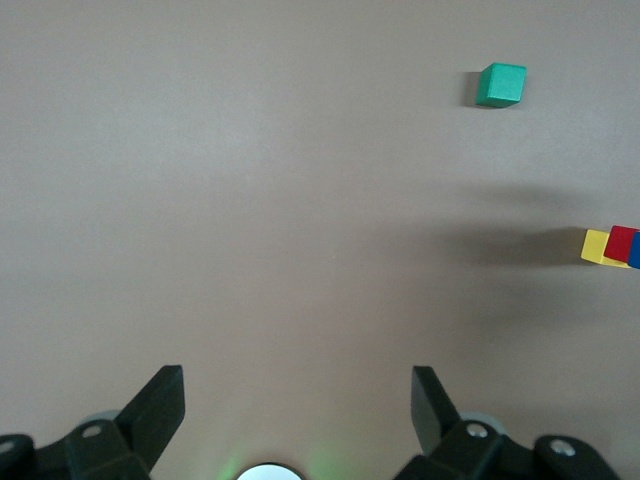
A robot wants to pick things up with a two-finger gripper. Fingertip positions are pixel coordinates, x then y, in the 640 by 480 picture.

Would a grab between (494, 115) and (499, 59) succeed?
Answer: Yes

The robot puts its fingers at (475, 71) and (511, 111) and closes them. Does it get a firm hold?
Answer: Yes

